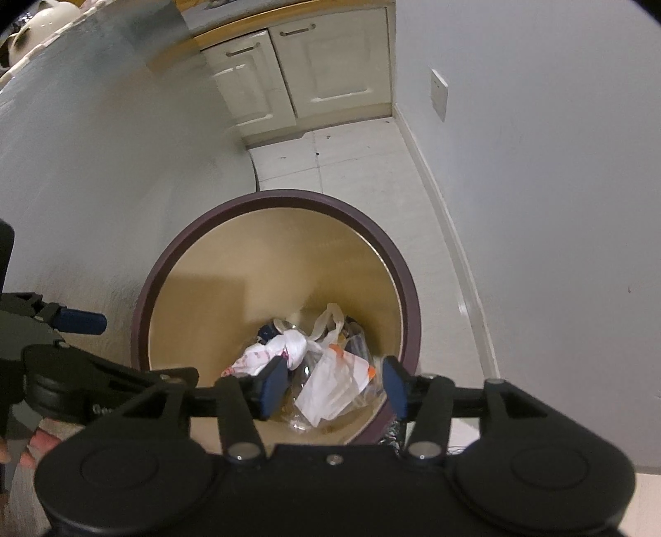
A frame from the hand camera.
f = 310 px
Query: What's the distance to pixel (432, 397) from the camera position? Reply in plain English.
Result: From the lens, pixel (432, 397) is about 8 centimeters away.
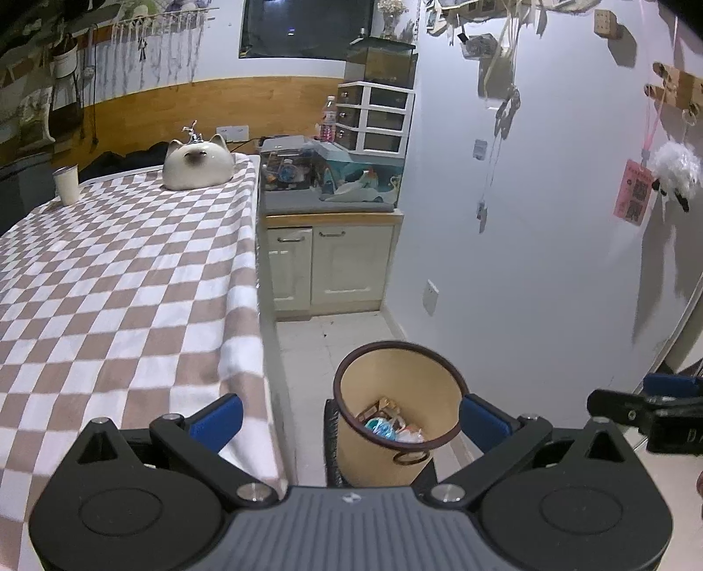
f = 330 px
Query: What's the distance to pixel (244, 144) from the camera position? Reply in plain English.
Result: From the lens, pixel (244, 144) is about 145 centimeters away.
